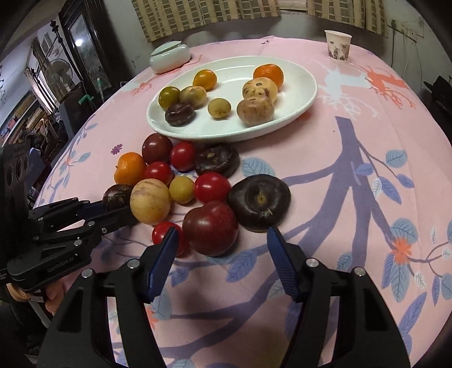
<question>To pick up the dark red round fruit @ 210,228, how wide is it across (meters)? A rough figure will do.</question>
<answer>around 0.04 meters</answer>
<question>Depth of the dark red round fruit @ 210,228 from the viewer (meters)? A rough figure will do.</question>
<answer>around 0.11 meters</answer>
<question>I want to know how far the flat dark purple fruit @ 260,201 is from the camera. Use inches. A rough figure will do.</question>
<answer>around 5 inches</answer>
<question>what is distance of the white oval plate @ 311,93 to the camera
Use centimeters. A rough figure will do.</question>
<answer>around 17 centimeters</answer>
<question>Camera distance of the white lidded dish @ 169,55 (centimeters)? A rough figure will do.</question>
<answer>around 40 centimeters</answer>
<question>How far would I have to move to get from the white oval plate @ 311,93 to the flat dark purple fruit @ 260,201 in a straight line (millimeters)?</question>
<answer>around 157 millimeters</answer>
